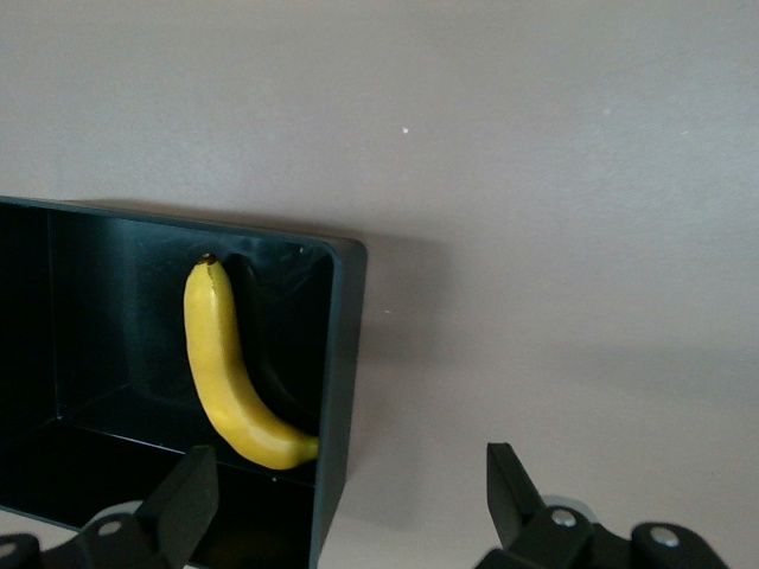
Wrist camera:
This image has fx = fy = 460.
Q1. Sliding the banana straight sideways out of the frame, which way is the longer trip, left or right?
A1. right

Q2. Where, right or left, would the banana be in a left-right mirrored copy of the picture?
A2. right

